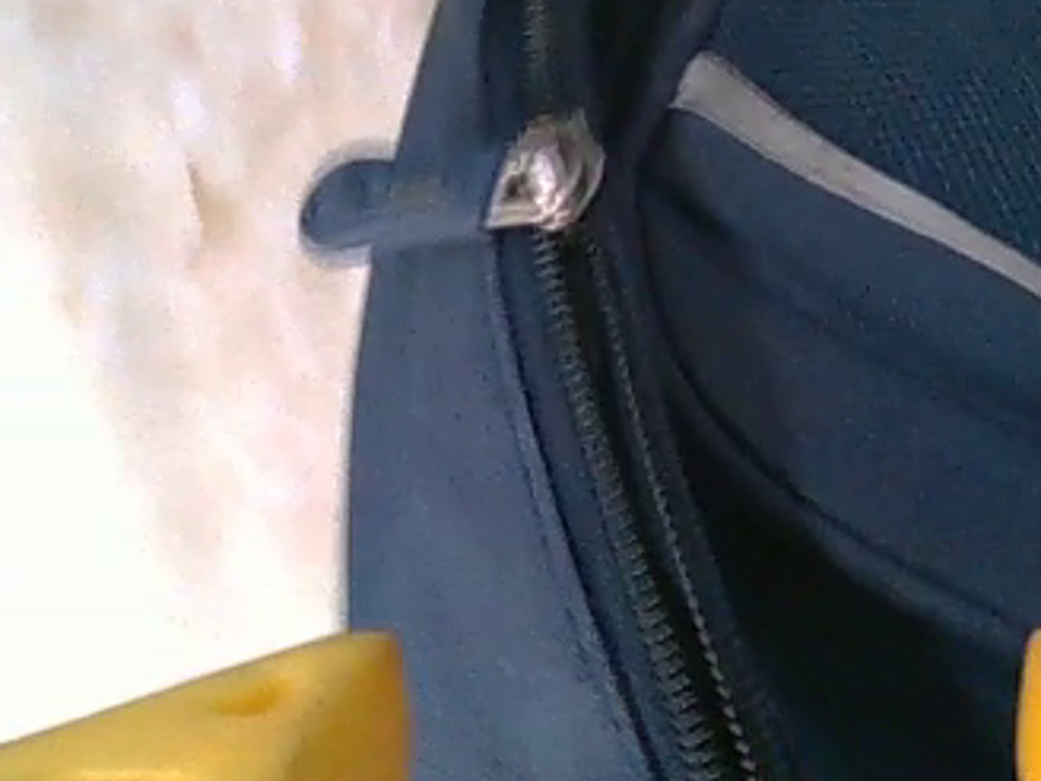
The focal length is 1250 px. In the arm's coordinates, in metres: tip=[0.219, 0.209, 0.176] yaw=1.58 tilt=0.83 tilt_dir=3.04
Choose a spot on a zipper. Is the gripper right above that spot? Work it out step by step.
Zipper: at (652, 592)
Spot straight below the gripper: (670, 700)
Offset right in the image ≈ -0.002 m
Offset up in the image ≈ 0.011 m
Image right, in the arm's axes = (cos(yaw), sin(yaw)) = (cos(1.58), sin(1.58)) = (-0.009, 1.000)
Image up, in the arm's axes = (-sin(yaw), cos(yaw)) = (-1.000, -0.009)
Move = offset right × image right + offset up × image up = -0.002 × (-0.009, 1.000) + 0.011 × (-1.000, -0.009) = (-0.011, -0.002) m
New position = tip + move = (0.219, 0.209) + (-0.011, -0.002) = (0.208, 0.207) m
Length of the move = √((-0.011)² + (-0.002)²) = 0.011 m
Lined up (within 0.02 m)? 0.011 < 0.02, so yes
